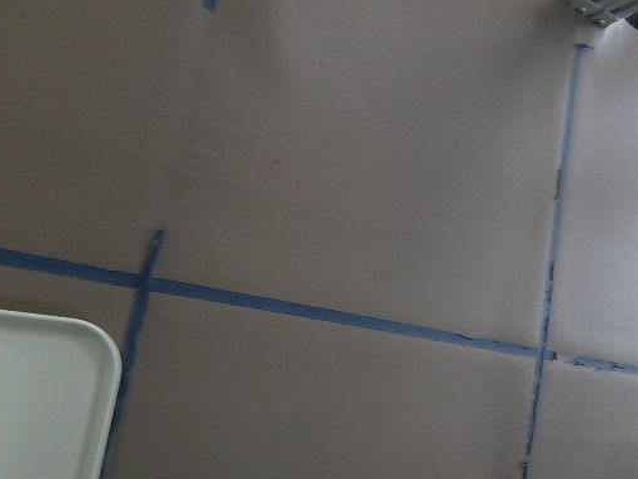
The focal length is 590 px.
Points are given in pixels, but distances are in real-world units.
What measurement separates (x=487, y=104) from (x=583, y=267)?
0.696ft

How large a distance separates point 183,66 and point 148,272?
0.152 metres

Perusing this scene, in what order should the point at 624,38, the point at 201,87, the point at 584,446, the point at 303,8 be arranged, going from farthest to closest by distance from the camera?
the point at 624,38, the point at 584,446, the point at 303,8, the point at 201,87

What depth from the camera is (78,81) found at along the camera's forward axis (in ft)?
1.331

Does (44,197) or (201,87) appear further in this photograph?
(201,87)

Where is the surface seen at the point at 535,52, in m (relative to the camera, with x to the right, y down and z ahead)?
(0.227, -0.197, 0.614)

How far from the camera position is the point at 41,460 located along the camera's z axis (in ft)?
1.230

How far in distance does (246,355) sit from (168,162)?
15.3cm

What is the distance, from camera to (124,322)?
407 millimetres

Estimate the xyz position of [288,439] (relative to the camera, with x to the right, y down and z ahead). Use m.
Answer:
(-0.024, 0.156, 0.456)

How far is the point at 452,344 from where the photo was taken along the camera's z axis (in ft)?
1.766

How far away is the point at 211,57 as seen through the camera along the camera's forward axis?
45.0 cm

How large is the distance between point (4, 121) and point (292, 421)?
290 mm

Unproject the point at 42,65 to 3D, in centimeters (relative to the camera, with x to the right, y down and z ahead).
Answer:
(-17.9, -11.3, 39.6)

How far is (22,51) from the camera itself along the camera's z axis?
39.1 centimetres

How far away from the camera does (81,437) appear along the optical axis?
38.6 centimetres

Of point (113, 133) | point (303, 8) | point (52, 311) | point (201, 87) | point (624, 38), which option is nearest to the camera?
point (52, 311)

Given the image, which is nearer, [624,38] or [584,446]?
[584,446]

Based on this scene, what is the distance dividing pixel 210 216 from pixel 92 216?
3.16 inches

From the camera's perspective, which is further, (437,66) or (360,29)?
(437,66)

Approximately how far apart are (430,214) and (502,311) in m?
0.127

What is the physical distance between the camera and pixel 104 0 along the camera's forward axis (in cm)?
41.7

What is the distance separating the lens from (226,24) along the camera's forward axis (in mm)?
457
